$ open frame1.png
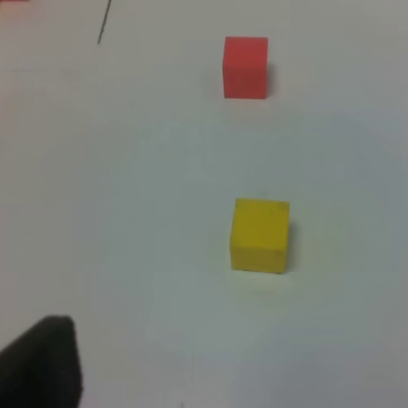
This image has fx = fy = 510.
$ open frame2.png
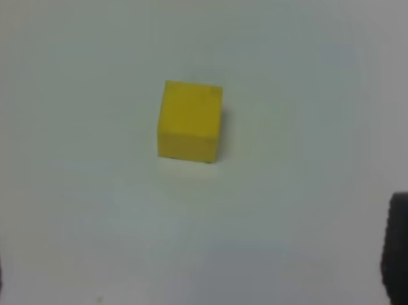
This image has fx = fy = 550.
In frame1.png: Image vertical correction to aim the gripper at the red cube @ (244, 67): up
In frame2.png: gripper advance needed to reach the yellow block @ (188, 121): 0.226 metres
